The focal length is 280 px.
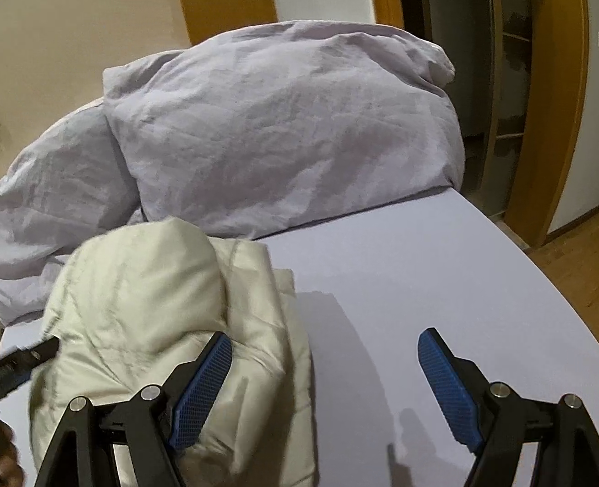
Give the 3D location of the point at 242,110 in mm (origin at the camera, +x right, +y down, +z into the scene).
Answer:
(-78, -178, 343)

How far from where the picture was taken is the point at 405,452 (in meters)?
0.180

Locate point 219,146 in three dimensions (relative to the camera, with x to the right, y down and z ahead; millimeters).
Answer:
(-111, -133, 360)

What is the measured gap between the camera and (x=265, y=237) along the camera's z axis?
433 mm

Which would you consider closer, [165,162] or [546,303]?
[546,303]

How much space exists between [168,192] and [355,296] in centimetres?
31.3

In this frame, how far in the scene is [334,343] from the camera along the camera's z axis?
0.283 meters

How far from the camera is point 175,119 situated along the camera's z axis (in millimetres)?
346

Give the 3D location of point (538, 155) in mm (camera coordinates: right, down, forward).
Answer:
(1021, -411, 849)

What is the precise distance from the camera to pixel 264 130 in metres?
0.356

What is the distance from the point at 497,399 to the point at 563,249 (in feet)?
5.206

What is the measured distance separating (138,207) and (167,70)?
0.255 m

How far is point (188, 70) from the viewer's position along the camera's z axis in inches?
13.43

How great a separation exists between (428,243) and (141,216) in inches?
19.23

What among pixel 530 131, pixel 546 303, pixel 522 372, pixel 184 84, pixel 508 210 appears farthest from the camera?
pixel 508 210

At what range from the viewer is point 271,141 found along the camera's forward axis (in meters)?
0.364

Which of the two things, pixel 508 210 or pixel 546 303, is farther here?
pixel 508 210

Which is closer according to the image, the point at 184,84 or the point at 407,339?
the point at 407,339

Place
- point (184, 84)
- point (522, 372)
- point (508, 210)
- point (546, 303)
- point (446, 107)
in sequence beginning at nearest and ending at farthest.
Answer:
1. point (522, 372)
2. point (546, 303)
3. point (184, 84)
4. point (446, 107)
5. point (508, 210)

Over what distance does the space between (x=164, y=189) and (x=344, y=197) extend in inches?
10.97

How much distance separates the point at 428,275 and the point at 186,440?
32.2 centimetres

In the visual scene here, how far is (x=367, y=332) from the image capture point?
0.931 ft

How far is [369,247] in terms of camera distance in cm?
37.6
